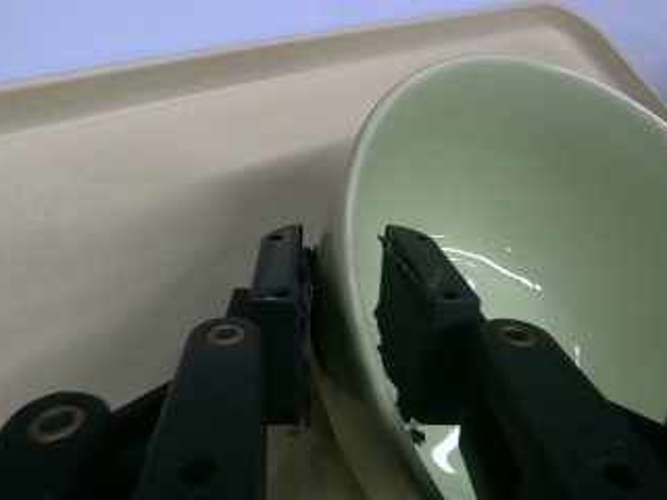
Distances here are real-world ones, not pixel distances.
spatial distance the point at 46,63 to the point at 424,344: 0.144 m
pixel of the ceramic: 530,209
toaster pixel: Toaster not visible
